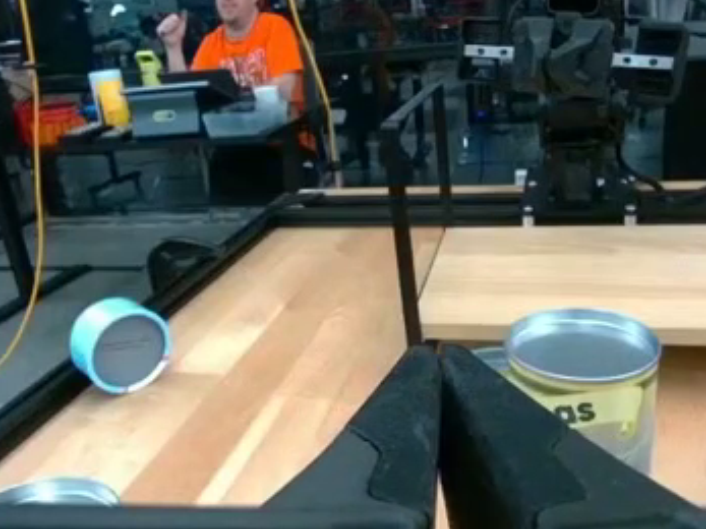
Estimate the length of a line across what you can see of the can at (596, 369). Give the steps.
Physical span ≈ 6.9 cm
Opposite edges: (520, 320), (654, 406)
Apparent span = √((654 - 520)² + (406 - 320)²) = 159 px
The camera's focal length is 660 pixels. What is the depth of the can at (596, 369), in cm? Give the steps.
Depth = focal length × physical span / apparent span = 660 × 6.9 / 159 = 28.6 cm
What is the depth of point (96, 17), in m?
3.425
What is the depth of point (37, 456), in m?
0.414
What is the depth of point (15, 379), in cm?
225.1
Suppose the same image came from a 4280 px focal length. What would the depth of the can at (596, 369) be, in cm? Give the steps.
Depth = focal length × physical span / apparent span = 4280 × 6.9 / 159 = 185.7 cm
